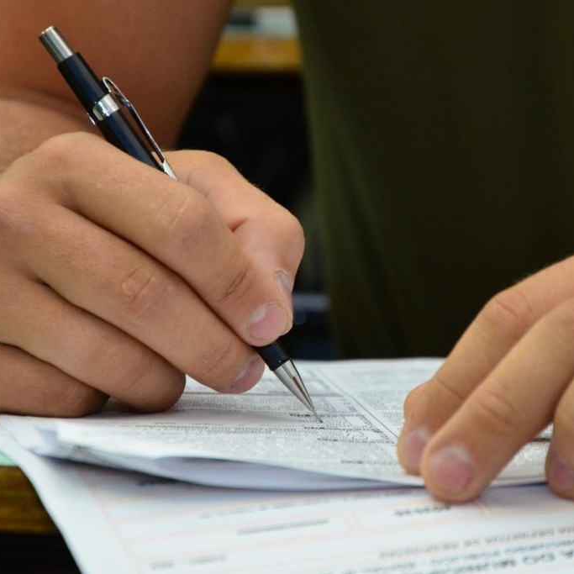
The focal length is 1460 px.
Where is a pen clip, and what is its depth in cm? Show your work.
Location: (140, 124)
Endpoints: (107, 77), (176, 178)
Size in pixels = √((176 - 107)² + (178 - 77)²) = 122 px
Real size ≈ 3.6 cm
Distance = focal length · real size / size in pixels = 1460 · 3.6 / 122 = 43.1 cm
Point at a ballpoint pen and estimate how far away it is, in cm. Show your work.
Location: (150, 153)
Endpoints: (53, 26), (318, 418)
Size in pixels = √((318 - 53)² + (418 - 26)²) = 473 px
Real size ≈ 13.4 cm
Distance = focal length · real size / size in pixels = 1460 · 13.4 / 473 = 41.4 cm
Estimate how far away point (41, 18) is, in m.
0.552
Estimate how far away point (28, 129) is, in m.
0.524
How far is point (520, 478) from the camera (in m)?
0.358
